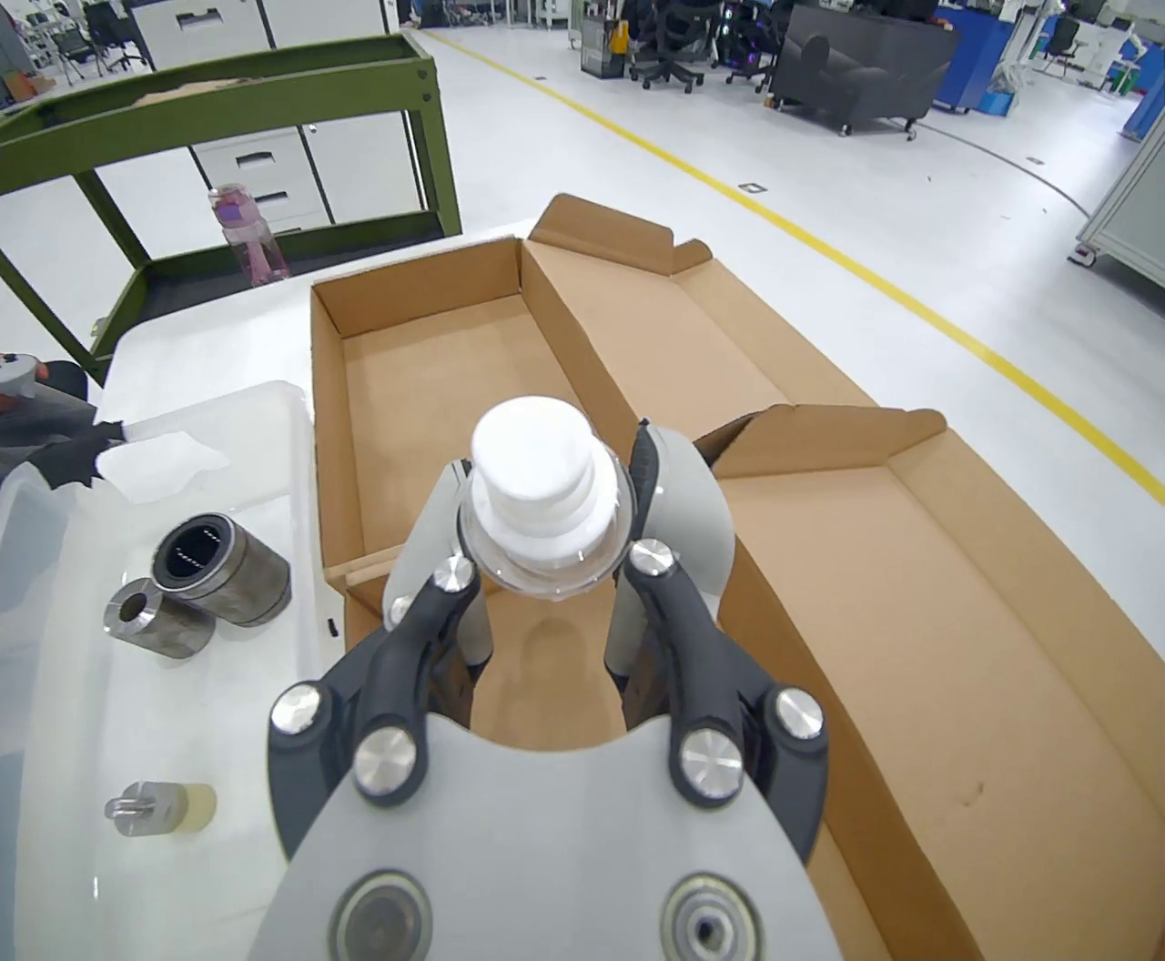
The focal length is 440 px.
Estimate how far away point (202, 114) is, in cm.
49.8
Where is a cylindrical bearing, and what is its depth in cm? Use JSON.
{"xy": [257, 585], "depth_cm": 26.9}
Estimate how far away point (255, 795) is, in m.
0.234
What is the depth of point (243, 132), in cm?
52.6
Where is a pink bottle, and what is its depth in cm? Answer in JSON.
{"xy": [244, 228], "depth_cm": 71.0}
